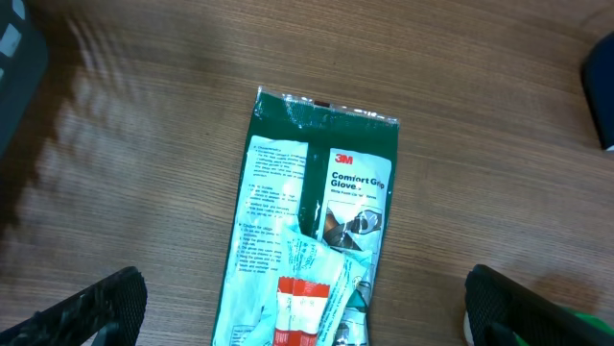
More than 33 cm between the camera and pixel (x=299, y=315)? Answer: Nope.
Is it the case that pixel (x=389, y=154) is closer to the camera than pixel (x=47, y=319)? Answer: Nope.
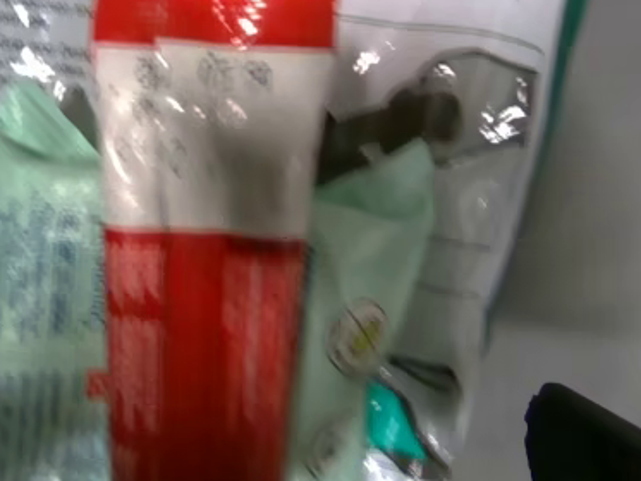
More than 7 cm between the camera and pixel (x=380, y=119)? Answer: Yep.
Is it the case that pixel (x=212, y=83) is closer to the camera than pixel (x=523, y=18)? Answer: Yep.
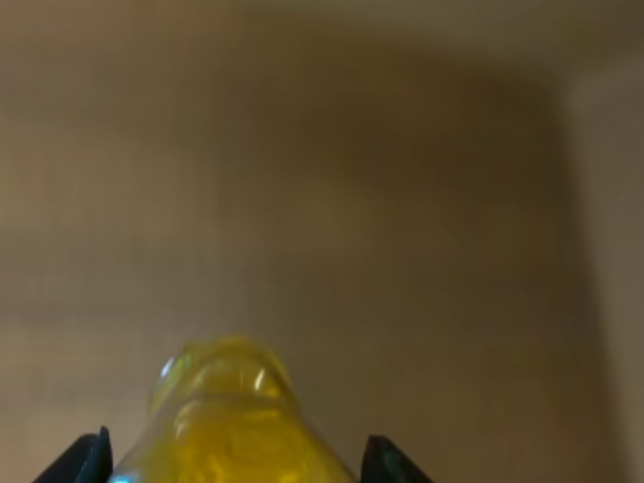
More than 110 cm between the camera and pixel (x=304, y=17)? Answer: Nope.
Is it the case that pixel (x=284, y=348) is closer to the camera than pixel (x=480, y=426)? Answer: Yep.
